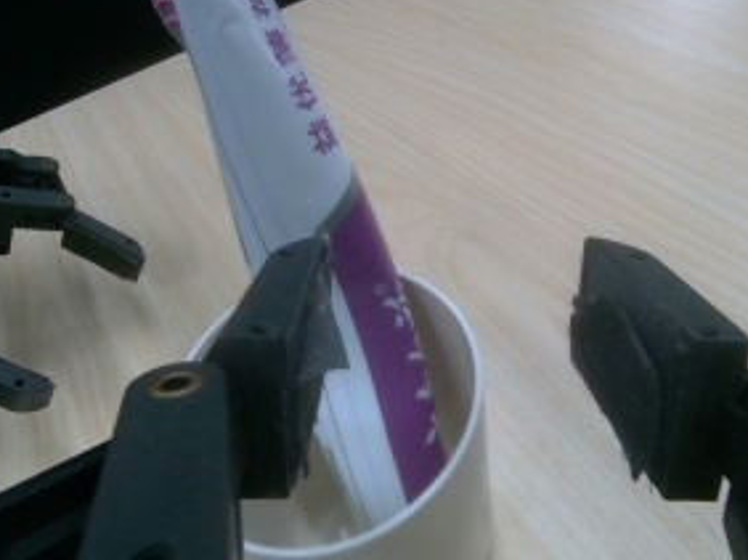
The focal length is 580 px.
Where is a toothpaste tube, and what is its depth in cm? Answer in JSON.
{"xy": [293, 181], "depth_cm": 12.7}
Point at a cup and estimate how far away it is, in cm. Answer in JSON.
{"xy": [298, 526], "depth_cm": 20.1}
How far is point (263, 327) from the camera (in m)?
0.072
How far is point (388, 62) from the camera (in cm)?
44.4
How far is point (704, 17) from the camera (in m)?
0.414
